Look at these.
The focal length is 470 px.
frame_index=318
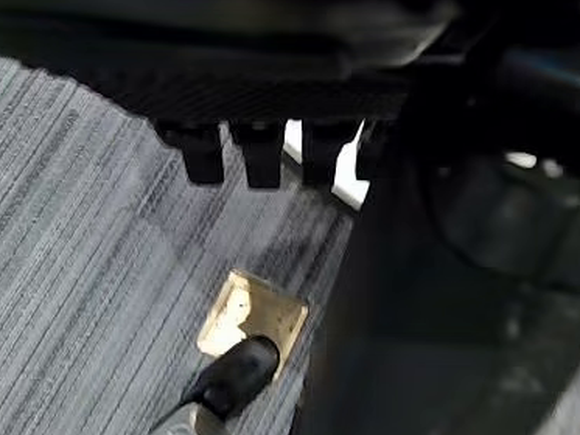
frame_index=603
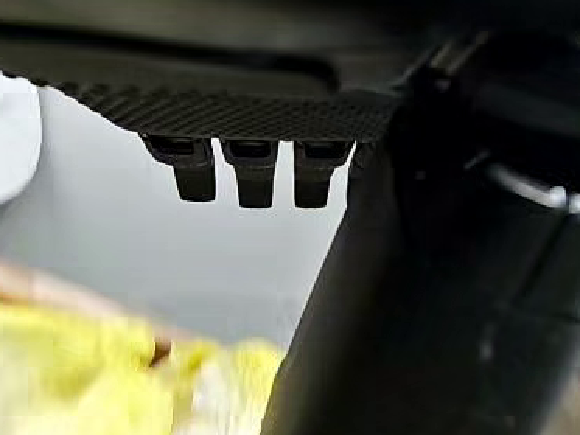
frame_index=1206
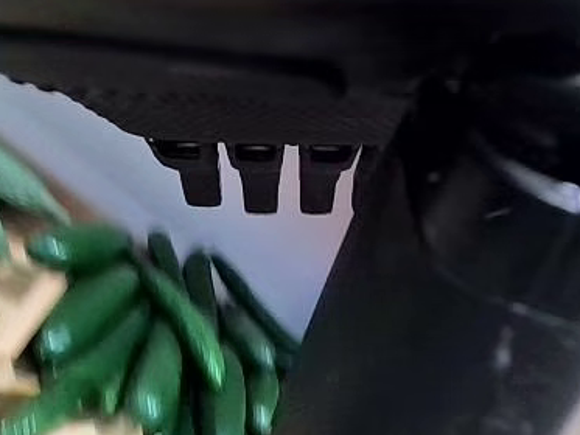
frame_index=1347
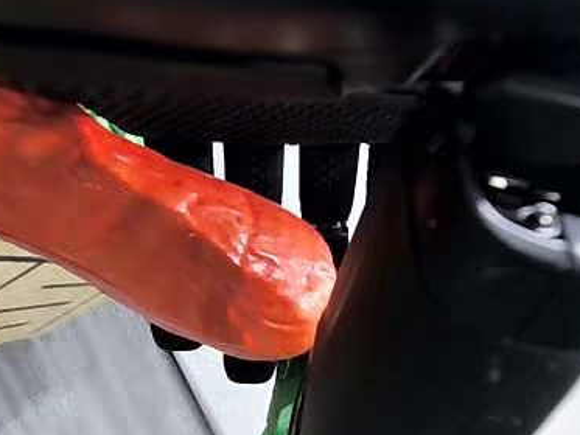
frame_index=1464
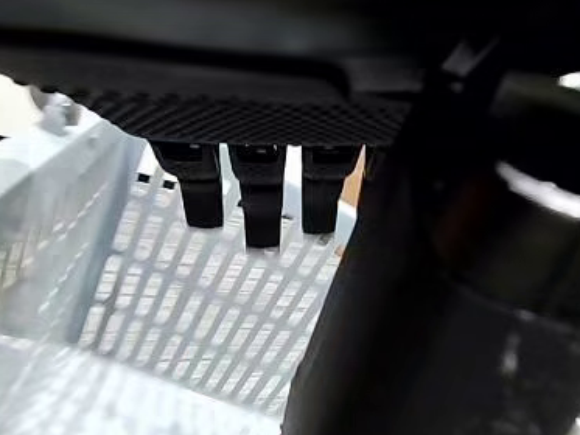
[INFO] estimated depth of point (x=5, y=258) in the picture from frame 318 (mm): 602
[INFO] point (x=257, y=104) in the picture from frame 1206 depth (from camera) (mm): 68
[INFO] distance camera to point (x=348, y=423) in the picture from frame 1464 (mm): 66
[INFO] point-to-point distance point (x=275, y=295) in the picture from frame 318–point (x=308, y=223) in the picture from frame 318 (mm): 112
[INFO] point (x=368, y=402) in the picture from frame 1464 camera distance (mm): 63
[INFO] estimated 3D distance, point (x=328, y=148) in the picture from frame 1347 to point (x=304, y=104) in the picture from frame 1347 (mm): 38
